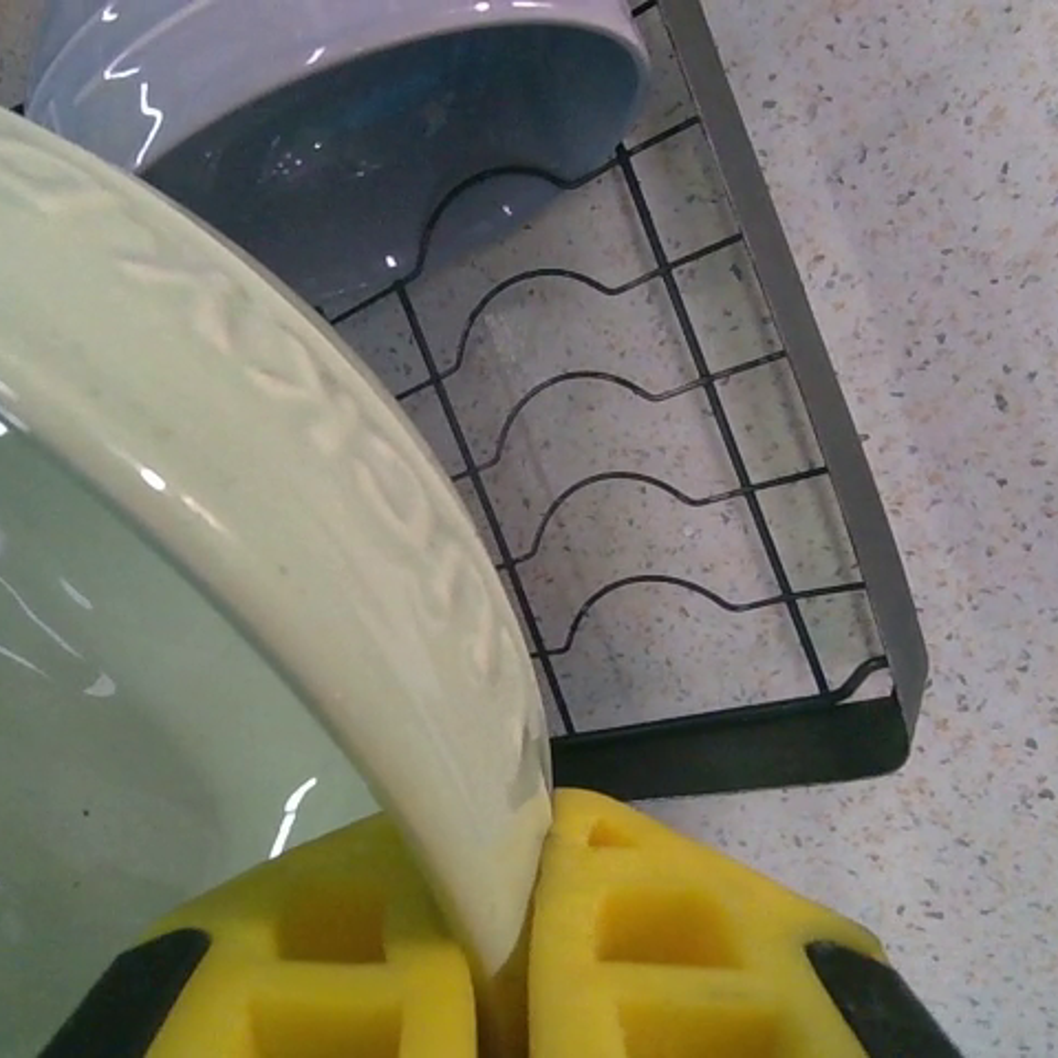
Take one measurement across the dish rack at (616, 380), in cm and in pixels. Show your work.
True size ≈ 20.3 cm
Edge pixels: (516, 171), (741, 788)
Size in the image = √((741 − 516)² + (788 − 171)²) = 657 px
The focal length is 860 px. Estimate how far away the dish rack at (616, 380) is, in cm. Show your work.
Depth = focal length × true size / size in the image = 860 × 20.3 / 657 = 26.6 cm
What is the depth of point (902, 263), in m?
0.246
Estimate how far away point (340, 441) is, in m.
0.068
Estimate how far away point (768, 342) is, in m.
0.270
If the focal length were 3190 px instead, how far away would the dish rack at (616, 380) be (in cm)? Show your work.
Depth = focal length × true size / size in the image = 3190 × 20.3 / 657 = 98.6 cm
